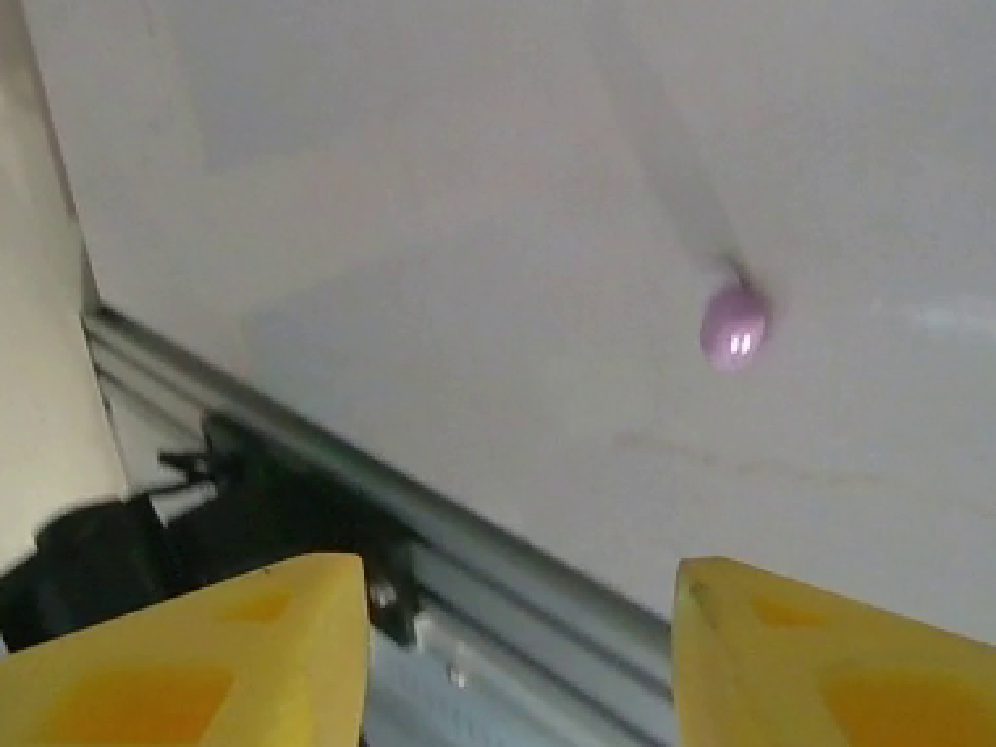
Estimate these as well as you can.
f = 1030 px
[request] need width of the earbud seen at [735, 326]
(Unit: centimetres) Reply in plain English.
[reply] 1.6cm
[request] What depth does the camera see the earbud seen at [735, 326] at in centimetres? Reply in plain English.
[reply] About 26.8cm from the camera.
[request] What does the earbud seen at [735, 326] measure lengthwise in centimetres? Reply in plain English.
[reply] Maybe 2.4cm.
